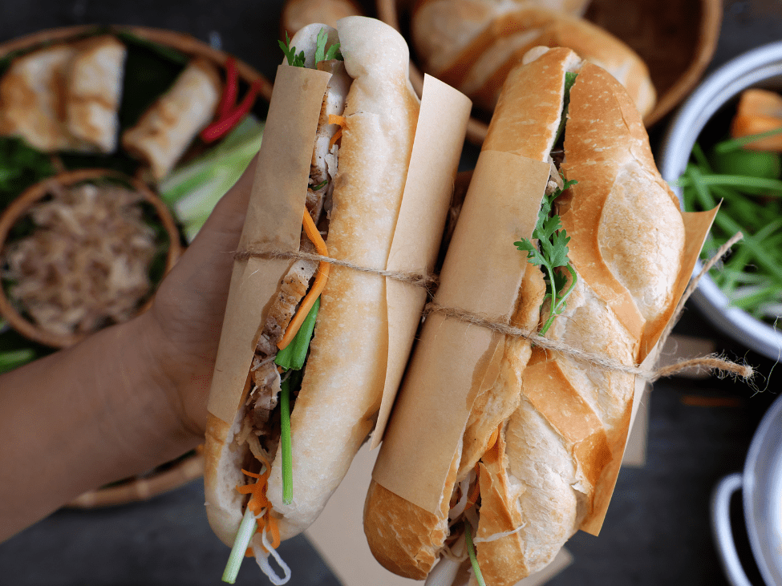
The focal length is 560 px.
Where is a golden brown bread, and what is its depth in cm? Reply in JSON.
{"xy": [345, 293], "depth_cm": 21.6}
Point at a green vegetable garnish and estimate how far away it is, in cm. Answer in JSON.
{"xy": [292, 363], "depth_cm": 21.9}
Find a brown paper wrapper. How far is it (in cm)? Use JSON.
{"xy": [482, 347], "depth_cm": 21.2}
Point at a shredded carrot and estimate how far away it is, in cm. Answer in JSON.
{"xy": [315, 284], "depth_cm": 21.5}
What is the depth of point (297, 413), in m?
0.222
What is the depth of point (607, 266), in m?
0.213
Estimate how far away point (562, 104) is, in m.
0.227
